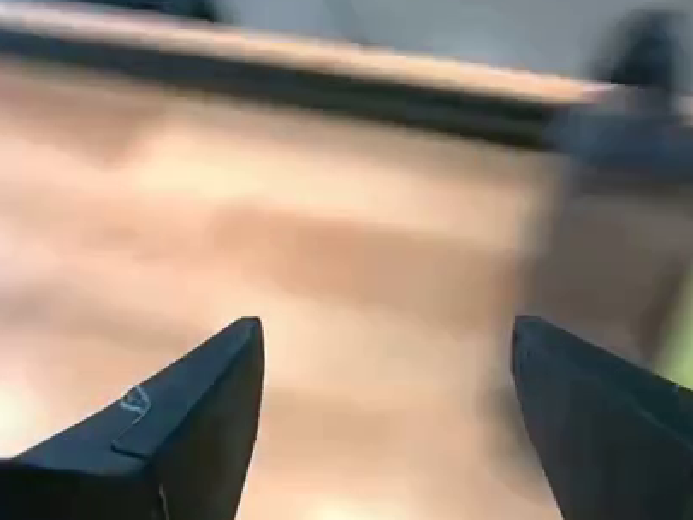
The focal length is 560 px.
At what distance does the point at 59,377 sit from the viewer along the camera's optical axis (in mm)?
296

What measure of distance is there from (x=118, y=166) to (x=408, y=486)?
0.234m

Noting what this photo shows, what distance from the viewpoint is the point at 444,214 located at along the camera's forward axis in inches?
11.25

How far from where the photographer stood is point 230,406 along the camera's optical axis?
0.268 ft

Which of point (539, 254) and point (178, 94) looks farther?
point (178, 94)

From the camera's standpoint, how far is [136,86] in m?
0.331

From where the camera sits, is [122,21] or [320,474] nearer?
[320,474]

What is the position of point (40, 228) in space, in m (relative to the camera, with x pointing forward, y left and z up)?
(0.318, 0.176, 0.018)

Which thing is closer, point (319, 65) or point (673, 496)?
point (673, 496)

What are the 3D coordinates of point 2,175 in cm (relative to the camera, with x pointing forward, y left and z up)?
(33.0, 20.6, 5.1)

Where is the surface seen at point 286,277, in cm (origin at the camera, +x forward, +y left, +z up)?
(29.1, 3.1, -0.9)

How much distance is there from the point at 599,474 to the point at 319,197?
23.4cm

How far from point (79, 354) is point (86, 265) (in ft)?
0.160

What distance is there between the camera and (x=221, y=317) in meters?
0.291

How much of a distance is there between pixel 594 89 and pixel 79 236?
289 mm

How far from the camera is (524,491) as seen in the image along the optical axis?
9.92 inches

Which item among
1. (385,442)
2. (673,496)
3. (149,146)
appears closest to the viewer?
(673,496)

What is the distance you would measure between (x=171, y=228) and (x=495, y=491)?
0.212 metres

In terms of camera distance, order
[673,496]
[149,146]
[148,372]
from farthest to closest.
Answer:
[149,146], [148,372], [673,496]

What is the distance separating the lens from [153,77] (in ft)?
1.084

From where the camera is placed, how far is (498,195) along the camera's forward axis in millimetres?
284

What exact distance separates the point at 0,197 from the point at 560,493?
345 millimetres

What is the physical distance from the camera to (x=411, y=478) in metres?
0.260
